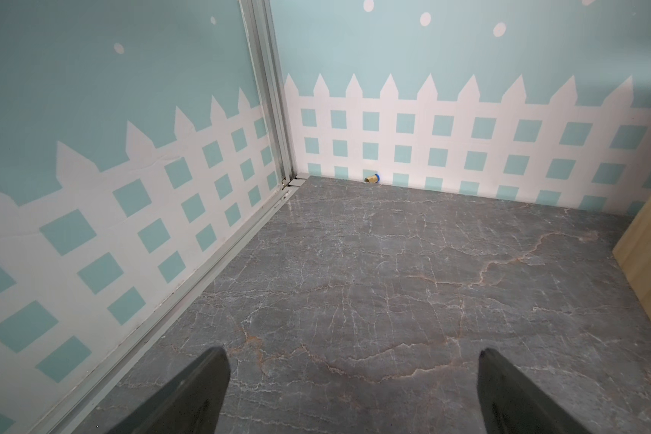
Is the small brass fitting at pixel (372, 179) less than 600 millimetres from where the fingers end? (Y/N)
Y

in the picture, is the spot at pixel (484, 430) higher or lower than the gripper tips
lower

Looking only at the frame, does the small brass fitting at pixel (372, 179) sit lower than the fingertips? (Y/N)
N

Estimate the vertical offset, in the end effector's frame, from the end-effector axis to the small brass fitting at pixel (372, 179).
63 millimetres down

